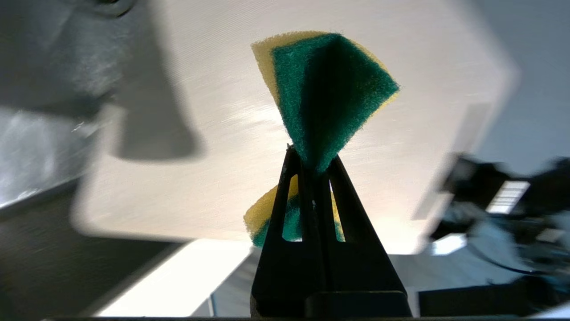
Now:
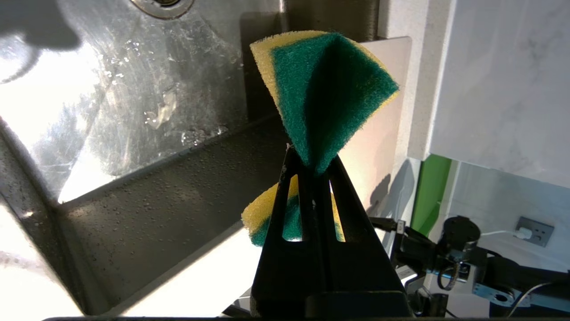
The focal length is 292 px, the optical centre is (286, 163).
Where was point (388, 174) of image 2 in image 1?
hidden
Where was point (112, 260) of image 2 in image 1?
[37, 284]
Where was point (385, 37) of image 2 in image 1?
hidden
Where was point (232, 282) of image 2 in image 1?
[182, 297]
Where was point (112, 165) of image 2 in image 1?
[30, 177]
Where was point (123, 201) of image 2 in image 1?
[47, 217]
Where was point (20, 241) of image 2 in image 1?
out of view
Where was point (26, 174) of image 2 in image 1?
out of view
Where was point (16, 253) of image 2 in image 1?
out of view
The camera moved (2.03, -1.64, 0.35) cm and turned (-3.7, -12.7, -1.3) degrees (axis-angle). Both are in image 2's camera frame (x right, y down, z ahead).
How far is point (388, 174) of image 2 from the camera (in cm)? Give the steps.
Same point in image 1: hidden, so can't triangulate
Estimated depth: about 59.2 cm
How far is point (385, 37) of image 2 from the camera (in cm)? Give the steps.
Same point in image 1: hidden, so can't triangulate
Estimated depth: about 44.0 cm
